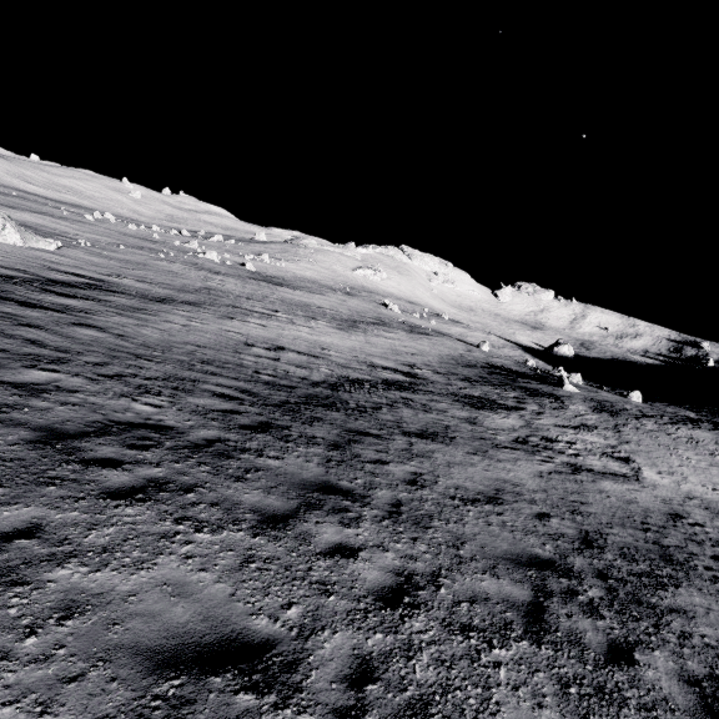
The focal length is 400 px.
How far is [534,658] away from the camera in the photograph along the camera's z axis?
4841mm

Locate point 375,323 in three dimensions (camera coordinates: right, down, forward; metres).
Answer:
(1.73, -3.71, 42.52)

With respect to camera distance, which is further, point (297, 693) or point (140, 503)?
point (140, 503)

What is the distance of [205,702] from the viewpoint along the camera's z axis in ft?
11.0

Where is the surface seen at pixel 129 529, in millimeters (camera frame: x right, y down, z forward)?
(-2950, 2198, 5173)

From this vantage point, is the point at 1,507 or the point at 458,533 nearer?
the point at 1,507

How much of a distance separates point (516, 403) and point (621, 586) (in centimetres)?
1704

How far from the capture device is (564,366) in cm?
6475

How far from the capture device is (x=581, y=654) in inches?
201

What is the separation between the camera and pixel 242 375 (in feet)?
47.4

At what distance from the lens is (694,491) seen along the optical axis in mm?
16034

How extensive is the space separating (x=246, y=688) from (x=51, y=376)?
9017 mm

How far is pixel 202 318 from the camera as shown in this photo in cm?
2239

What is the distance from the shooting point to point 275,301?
122 ft

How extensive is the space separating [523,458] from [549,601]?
338 inches

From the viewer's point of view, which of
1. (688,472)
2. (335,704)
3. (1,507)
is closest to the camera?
(335,704)

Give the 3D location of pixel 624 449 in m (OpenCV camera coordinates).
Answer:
(13.12, 4.49, 19.12)

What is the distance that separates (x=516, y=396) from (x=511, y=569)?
19.9 meters

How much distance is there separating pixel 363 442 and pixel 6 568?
26.0 feet

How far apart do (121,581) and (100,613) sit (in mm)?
455

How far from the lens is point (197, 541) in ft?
17.4

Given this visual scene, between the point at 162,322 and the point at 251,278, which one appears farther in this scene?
the point at 251,278

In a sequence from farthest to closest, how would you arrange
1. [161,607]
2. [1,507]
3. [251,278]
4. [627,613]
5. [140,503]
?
[251,278] → [627,613] → [140,503] → [1,507] → [161,607]
